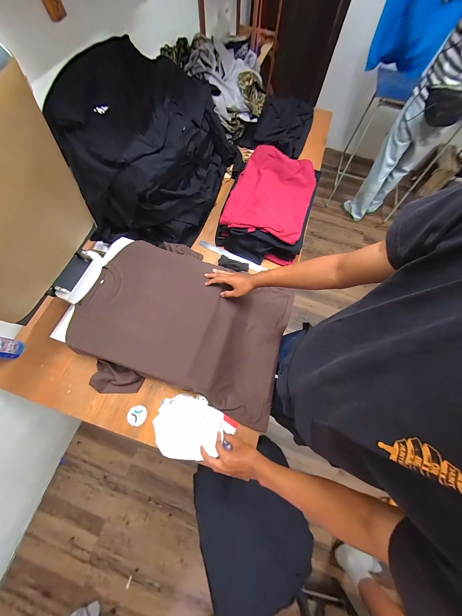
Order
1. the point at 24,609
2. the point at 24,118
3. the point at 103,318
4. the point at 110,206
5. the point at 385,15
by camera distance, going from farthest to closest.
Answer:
the point at 385,15, the point at 24,609, the point at 110,206, the point at 103,318, the point at 24,118

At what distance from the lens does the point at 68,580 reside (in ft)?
3.487

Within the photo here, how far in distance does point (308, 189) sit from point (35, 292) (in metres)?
1.128

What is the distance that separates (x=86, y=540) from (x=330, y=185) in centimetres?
343.6

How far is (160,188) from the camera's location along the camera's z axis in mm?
675

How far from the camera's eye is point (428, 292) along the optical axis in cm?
23.7

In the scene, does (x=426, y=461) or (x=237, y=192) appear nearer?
(x=426, y=461)

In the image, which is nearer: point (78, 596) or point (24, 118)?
point (24, 118)

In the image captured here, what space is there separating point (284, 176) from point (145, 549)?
2.080 metres

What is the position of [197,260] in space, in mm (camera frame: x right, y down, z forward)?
(-121, -171, 728)

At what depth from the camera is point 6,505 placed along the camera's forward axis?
118.3 cm

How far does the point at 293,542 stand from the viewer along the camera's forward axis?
2.406 ft

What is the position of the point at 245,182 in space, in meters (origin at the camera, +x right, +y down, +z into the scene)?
(0.063, -0.556, 0.890)

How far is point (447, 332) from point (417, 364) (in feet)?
0.150

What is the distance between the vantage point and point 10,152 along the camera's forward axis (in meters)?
0.445

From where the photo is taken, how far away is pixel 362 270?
1.259 feet

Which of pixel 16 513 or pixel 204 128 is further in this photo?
pixel 16 513

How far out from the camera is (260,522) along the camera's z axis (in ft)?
2.403

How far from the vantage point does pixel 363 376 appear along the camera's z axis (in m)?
0.291

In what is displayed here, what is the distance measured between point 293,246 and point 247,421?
651 millimetres

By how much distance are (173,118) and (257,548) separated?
1.512 metres

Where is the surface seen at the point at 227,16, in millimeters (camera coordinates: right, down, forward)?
(-20, -1875, 1289)

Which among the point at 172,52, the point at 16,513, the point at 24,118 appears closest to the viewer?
the point at 24,118
